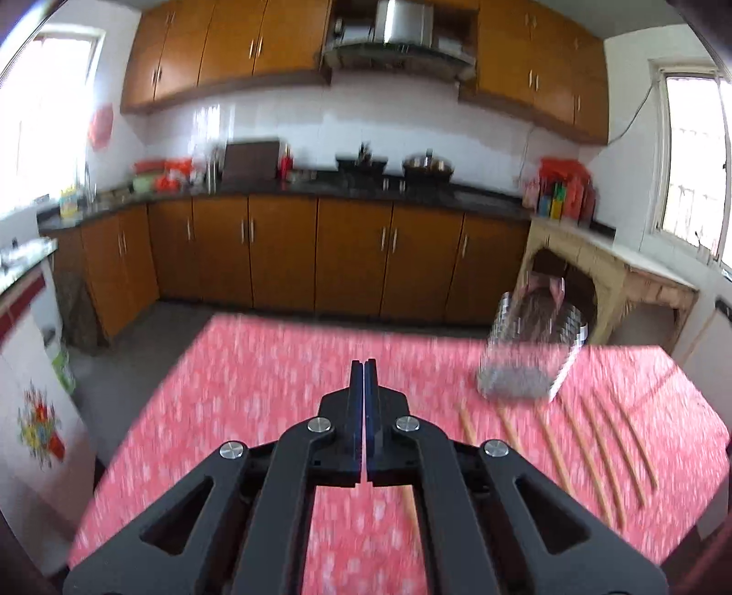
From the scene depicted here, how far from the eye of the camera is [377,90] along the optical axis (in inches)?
60.63

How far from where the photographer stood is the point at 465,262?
4.897 feet

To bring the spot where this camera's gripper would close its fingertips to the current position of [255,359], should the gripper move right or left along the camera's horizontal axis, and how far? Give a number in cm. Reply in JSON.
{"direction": "left", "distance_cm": 16.5}

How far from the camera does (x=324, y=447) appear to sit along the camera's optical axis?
73 mm

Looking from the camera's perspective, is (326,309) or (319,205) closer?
(319,205)

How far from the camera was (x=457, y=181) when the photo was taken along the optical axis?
1812mm

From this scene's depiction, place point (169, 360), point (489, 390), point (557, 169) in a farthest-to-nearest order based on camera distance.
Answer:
point (557, 169) > point (169, 360) > point (489, 390)

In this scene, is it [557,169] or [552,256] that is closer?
[552,256]

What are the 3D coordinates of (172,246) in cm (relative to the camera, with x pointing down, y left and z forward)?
(-31.7, 120.5, 144.9)

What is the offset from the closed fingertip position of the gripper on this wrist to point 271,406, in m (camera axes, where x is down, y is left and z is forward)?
(0.102, 0.118, 0.195)

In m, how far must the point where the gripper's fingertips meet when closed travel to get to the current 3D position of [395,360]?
0.32

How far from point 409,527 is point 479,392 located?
23.5 centimetres

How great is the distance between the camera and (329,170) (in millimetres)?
1794

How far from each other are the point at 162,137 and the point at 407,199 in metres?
2.09

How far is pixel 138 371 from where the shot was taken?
1004 mm

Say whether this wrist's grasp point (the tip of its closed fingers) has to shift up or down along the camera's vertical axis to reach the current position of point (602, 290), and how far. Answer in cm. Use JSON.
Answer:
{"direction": "up", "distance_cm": 6.1}

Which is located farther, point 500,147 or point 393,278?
point 500,147

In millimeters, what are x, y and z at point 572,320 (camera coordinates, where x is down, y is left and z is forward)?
(34, -309, 340)

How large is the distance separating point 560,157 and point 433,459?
8.239 feet

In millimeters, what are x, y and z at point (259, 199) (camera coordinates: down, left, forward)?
(-514, 555, 1342)

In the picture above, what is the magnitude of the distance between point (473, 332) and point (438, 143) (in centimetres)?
129.0

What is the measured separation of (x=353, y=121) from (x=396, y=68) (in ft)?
1.59

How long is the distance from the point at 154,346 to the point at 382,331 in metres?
1.31

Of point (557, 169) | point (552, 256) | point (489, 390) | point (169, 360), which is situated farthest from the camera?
point (557, 169)

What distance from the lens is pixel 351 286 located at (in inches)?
61.80

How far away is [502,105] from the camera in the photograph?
1.37 metres

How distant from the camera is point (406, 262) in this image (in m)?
1.50
